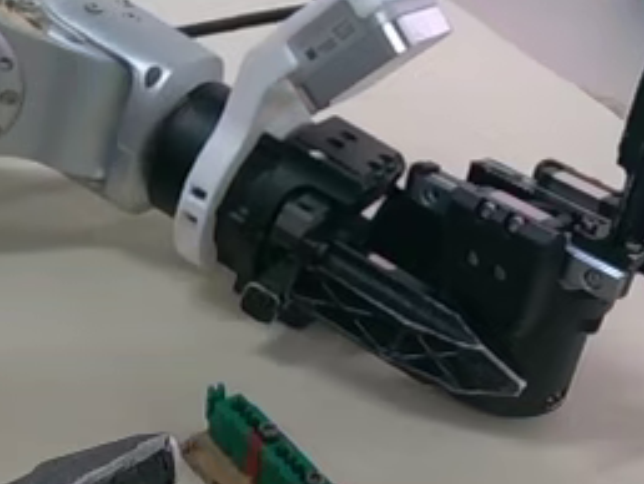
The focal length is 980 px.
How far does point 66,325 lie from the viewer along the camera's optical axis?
1.022ft

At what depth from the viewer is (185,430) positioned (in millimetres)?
279

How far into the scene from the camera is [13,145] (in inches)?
13.47

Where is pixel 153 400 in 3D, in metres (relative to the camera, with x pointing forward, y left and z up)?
(0.288, 0.048, -0.046)

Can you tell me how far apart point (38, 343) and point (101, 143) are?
75 millimetres

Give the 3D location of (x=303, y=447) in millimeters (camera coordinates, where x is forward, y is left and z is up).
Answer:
(280, 5, -59)

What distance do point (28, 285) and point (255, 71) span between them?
0.100m

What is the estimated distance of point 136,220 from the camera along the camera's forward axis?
372 millimetres

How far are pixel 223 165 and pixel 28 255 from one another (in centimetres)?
7.7

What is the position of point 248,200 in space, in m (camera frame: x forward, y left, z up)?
(0.313, 0.022, 0.012)

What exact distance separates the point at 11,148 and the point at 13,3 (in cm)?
4.6

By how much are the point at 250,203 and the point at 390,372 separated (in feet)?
0.229

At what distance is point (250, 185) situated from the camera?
314mm

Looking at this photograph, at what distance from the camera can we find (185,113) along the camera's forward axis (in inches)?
13.16

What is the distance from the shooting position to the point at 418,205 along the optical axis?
30.2 cm

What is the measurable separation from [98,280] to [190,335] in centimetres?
4.0

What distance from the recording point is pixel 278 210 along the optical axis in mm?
310

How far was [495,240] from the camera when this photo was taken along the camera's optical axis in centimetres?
28.6
